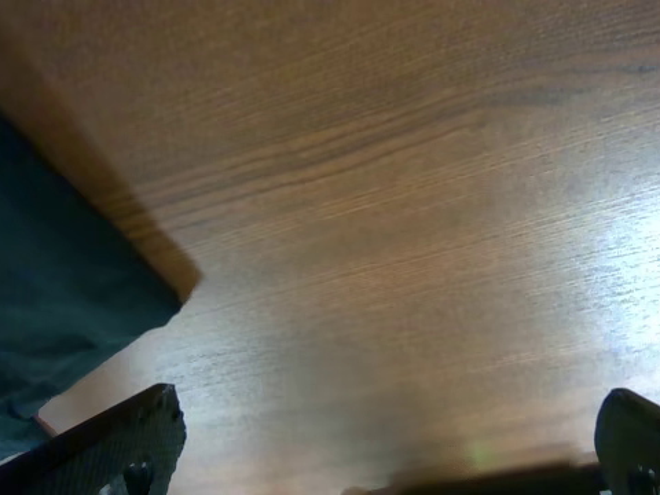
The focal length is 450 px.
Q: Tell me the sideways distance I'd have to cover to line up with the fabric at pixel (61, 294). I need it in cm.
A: 23.1 cm to the left, more or less.
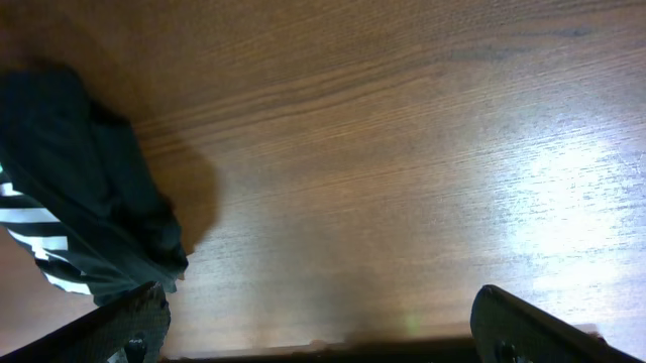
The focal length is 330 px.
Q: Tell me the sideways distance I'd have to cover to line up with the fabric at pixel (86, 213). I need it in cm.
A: 22.6 cm to the left, more or less.
